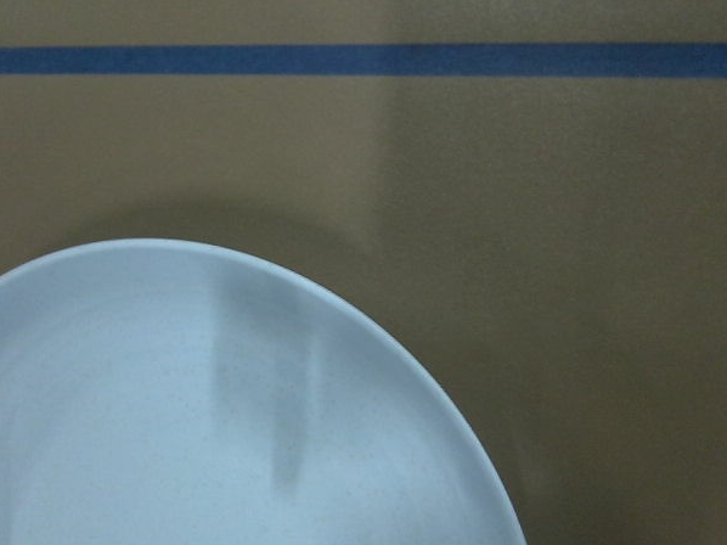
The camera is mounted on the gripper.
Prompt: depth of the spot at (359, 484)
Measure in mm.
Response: 177

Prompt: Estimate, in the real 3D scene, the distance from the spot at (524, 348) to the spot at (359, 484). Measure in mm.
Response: 67

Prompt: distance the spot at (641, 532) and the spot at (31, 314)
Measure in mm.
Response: 203

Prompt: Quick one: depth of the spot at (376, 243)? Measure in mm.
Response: 181

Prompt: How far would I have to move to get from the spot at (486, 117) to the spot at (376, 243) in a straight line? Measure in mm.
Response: 52

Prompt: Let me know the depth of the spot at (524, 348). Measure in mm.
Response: 173

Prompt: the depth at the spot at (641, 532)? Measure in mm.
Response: 167

